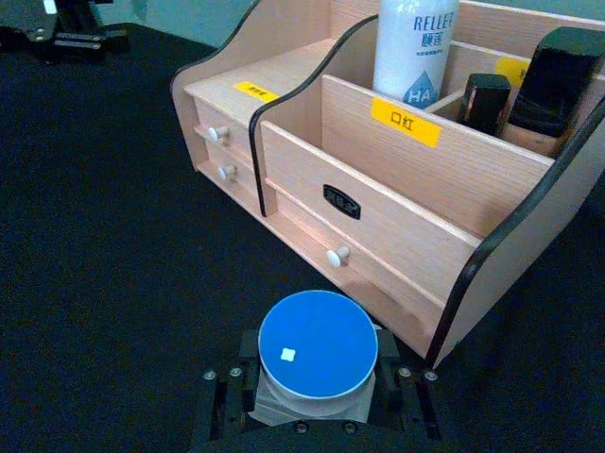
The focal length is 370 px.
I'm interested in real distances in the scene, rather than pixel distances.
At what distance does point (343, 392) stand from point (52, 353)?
19.9cm

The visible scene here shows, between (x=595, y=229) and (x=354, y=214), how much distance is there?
8.03 inches

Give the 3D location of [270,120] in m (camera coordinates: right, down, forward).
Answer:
(-0.020, -0.072, 0.253)

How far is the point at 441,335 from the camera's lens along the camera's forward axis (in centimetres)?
18.0

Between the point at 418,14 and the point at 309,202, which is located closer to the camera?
the point at 418,14

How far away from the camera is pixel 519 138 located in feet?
0.643

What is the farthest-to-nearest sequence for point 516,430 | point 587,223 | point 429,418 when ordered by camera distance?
1. point 587,223
2. point 516,430
3. point 429,418

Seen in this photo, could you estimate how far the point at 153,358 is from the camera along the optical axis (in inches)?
8.95

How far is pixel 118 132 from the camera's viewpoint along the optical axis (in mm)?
434

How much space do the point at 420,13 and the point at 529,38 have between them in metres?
0.104

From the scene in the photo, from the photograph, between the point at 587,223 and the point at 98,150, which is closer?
the point at 587,223

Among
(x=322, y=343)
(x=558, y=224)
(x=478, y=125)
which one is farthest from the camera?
(x=558, y=224)

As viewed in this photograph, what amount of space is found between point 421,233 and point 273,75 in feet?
0.702

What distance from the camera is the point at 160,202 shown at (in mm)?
337

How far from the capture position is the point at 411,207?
0.578 ft

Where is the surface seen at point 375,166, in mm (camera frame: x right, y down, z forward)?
(54, -43, 264)

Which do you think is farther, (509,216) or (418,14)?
(418,14)

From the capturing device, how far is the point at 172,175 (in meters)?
0.367

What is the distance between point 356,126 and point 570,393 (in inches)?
7.85

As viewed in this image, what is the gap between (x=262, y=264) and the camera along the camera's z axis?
0.911ft

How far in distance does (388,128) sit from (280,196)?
0.096 metres

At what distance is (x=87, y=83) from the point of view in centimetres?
54.8

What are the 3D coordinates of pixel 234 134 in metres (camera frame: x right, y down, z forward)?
(-0.051, -0.072, 0.289)
